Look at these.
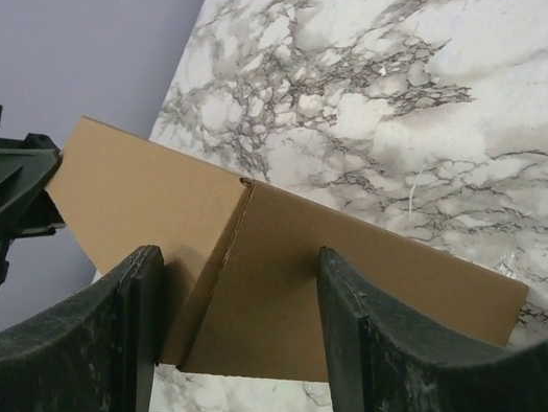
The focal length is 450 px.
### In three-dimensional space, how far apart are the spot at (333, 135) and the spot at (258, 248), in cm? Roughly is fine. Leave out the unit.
27

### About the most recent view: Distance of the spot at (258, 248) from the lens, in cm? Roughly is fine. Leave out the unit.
13

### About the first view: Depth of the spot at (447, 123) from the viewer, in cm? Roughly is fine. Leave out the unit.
31

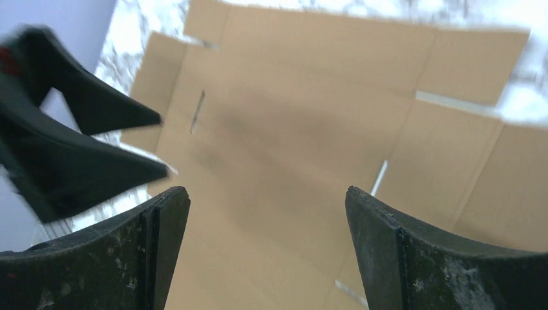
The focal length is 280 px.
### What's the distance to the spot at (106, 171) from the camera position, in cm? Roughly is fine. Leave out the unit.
20

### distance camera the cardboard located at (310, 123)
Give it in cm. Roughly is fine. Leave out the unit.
29

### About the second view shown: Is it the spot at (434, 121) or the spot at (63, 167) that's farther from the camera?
spot at (434, 121)

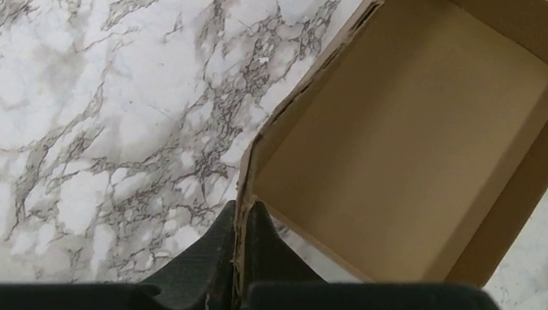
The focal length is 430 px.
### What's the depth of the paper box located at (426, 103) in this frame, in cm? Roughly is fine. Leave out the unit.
37

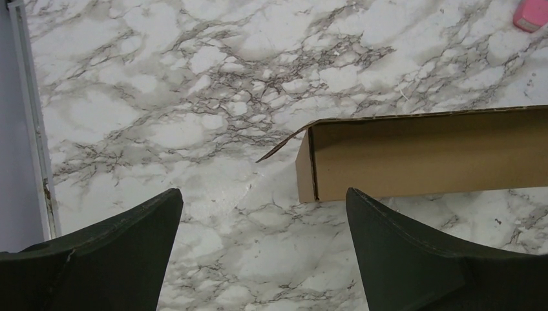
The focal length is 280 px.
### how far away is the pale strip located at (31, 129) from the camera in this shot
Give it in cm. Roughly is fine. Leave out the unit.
44

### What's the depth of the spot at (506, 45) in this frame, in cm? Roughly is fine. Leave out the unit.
43

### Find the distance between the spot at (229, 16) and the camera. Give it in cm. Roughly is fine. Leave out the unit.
45

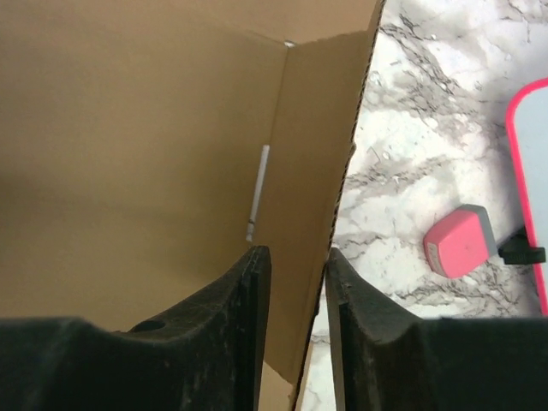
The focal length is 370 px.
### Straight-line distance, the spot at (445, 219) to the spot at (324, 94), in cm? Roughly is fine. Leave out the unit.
16

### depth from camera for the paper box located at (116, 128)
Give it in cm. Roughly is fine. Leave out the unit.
20

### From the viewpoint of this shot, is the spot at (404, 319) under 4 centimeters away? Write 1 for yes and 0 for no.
0

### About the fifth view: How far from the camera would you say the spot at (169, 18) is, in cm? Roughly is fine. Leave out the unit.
20

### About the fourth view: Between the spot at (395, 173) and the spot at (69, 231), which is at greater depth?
spot at (69, 231)

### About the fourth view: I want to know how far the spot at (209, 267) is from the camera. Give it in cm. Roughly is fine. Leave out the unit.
38

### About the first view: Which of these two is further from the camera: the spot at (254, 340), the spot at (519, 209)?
spot at (519, 209)

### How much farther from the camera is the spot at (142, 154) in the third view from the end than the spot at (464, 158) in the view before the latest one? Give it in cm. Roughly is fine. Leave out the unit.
15

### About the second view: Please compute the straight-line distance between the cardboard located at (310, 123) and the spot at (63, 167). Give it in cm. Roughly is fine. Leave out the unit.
21

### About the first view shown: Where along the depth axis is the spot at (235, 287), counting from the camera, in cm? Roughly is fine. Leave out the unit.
13

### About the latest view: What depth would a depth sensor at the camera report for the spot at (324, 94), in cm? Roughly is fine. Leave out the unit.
18

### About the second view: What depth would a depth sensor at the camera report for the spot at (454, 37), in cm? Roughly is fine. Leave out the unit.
23

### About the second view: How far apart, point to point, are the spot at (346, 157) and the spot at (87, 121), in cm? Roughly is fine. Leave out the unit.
25

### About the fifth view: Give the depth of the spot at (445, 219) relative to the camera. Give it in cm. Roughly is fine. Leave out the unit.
28

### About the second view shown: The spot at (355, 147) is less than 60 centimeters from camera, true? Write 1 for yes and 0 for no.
1

